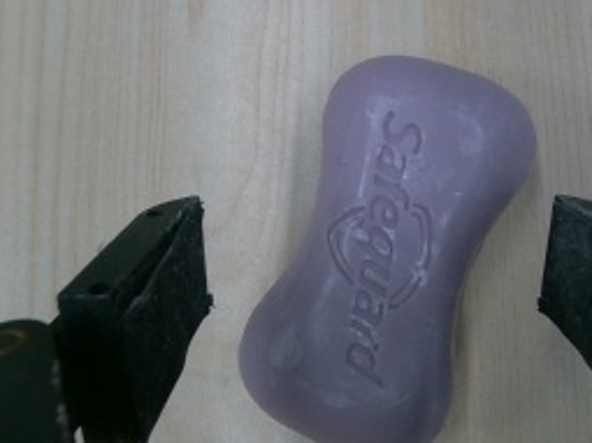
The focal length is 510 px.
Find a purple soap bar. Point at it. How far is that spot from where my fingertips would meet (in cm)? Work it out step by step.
Where the fingertips would meet: pixel (377, 223), depth ≈ 11.4 cm
Purple soap bar: pixel (347, 351), depth ≈ 10.7 cm
Forward = object depth - fingertip depth = 10.7 - 11.4 = -0.7 cm
Right of the fingertips ≈ -0.7 cm
Down from the fingertips ≈ 2.7 cm
Distance = sqrt(forward^2 + right^2 + down^2) = sqrt((-0.7)^2 + (-0.7)^2 + 2.7^2) = 2.9 cm
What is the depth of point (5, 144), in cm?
15.9
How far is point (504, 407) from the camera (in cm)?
13.0
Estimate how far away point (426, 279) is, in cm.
10.7
